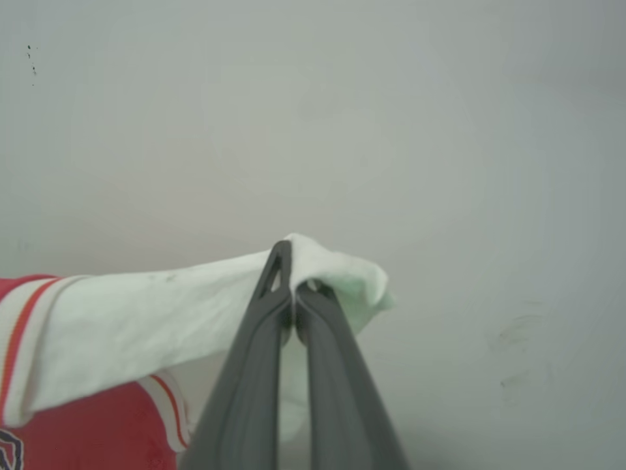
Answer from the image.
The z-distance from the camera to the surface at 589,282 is 46.4 cm.
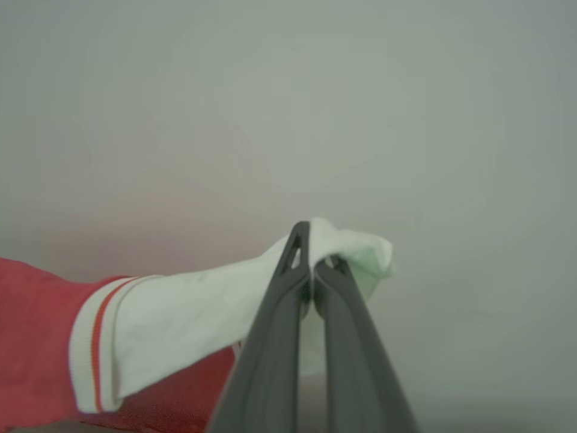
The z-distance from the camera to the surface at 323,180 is 25.5 cm.
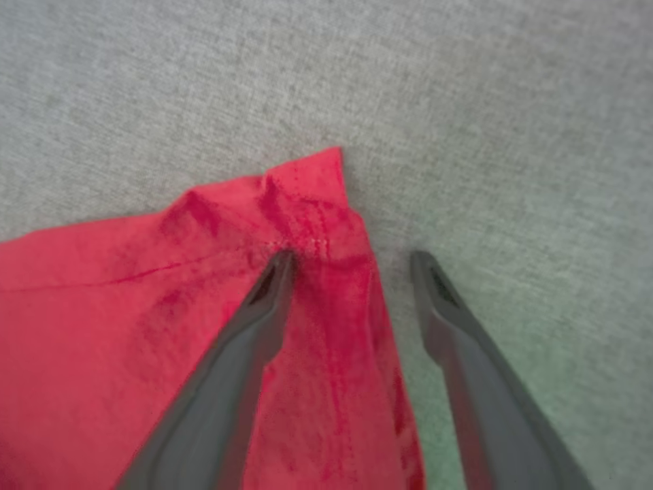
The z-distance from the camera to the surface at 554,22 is 7.5 cm.
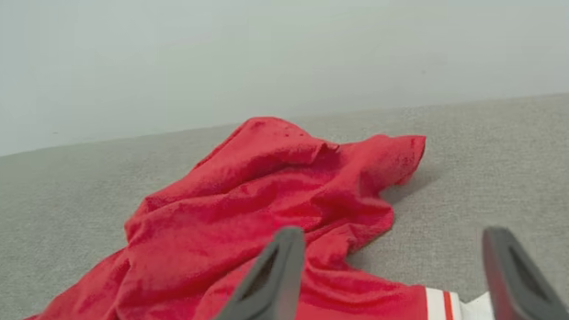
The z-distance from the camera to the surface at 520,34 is 56.2 cm.
